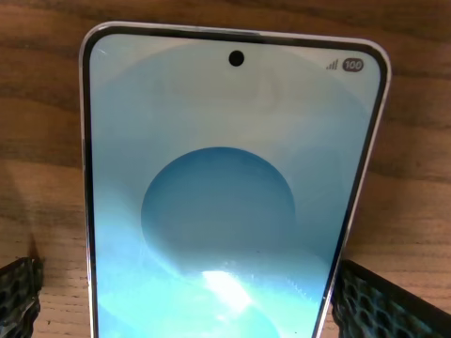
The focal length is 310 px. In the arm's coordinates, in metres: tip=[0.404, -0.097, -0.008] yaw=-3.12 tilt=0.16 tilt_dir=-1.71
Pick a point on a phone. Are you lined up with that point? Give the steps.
Phone: at (232, 189)
Spot straight below the gripper: (179, 277)
Error right in the image ≈ 0.014 m
Error up in the image ≈ 0.031 m
Image right, in the arm's axes = (cos(yaw), sin(yaw)) = (cos(-3.12), sin(-3.12)) = (-1.000, -0.022)
Image up, in the arm's axes = (-sin(yaw), cos(yaw)) = (0.022, -1.000)
Move = error right * image right + error up * image up = 0.014 * (-1.000, -0.022) + 0.031 * (0.022, -1.000) = (-0.013, -0.031) m
Target = tip + move = (0.404, -0.097) + (-0.013, -0.031) = (0.391, -0.128) m
Distance to move = sqrt((-0.013)^2 + (-0.031)^2) = 0.034 m
Lined up (within 0.02 m)? 0.034 >= 0.02, so no
